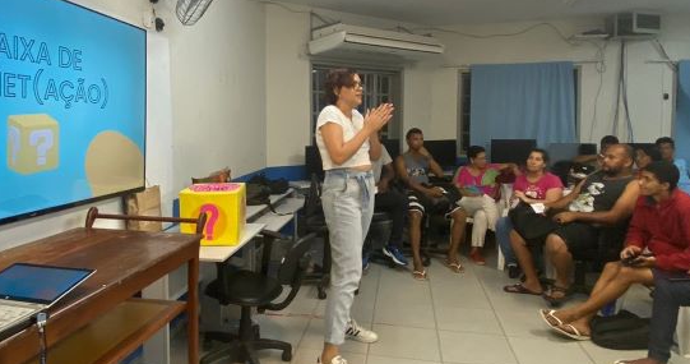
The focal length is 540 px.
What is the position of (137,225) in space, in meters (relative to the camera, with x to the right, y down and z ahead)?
(-1.02, 0.21, 2.58)

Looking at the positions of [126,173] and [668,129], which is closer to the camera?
[126,173]

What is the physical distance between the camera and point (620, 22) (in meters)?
5.99

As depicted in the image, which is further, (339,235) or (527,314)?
(527,314)

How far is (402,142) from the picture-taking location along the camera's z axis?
6.59m

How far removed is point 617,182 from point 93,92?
3365 millimetres

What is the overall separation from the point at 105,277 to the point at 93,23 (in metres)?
1.28

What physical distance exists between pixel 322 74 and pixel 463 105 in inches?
76.0

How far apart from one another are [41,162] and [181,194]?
2.41 feet

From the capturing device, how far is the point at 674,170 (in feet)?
9.55

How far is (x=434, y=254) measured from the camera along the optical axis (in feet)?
17.4

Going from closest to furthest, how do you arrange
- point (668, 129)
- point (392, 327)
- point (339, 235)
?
1. point (339, 235)
2. point (392, 327)
3. point (668, 129)

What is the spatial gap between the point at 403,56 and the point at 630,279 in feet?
11.8

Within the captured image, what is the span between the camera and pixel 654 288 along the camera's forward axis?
2855mm

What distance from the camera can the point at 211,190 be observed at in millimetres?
2583

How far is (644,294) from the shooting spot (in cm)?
417

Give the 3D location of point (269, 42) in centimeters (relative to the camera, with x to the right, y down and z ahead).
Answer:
(-76, -139, 541)

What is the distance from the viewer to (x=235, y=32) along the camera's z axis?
4402mm

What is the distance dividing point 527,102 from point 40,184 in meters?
5.69

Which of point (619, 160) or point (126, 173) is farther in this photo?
point (619, 160)

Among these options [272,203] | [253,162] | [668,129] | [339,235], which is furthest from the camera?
[668,129]

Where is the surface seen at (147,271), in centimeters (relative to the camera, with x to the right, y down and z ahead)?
(-60, 27, 159)

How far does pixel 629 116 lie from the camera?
21.1 feet
